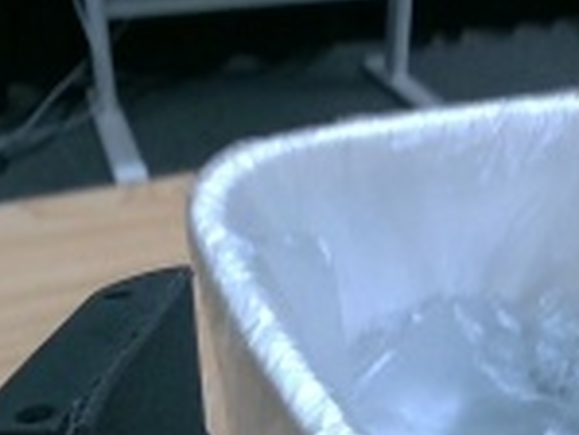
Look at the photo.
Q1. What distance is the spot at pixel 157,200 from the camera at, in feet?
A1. 1.6 ft

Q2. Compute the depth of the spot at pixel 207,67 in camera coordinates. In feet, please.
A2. 7.8 ft

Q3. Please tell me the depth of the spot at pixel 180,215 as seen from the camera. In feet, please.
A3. 1.5 ft

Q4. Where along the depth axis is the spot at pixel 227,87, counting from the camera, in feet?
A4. 7.6 ft

